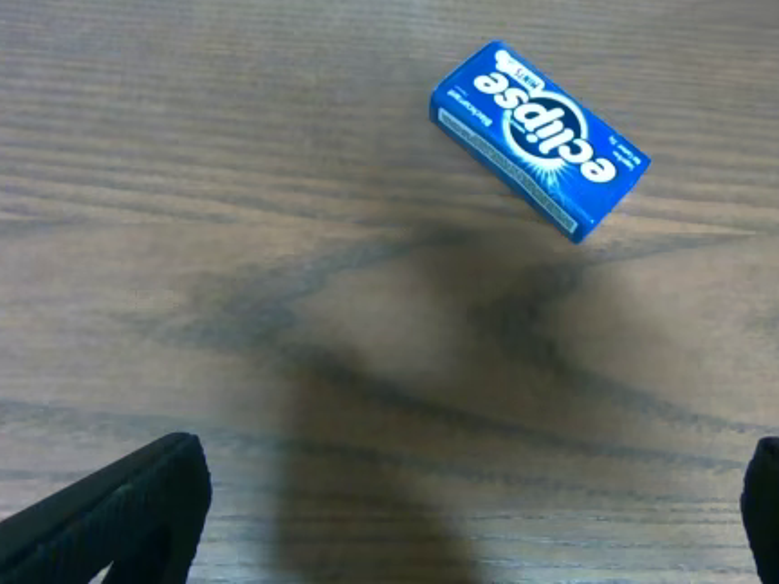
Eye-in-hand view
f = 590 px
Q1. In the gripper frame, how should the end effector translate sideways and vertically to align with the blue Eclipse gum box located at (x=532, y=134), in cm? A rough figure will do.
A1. right by 2 cm and up by 2 cm

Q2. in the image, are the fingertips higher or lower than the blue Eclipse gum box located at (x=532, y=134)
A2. lower

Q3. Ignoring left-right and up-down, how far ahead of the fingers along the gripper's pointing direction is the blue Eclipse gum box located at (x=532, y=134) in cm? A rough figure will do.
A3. 14 cm

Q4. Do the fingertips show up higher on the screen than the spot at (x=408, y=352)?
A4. no

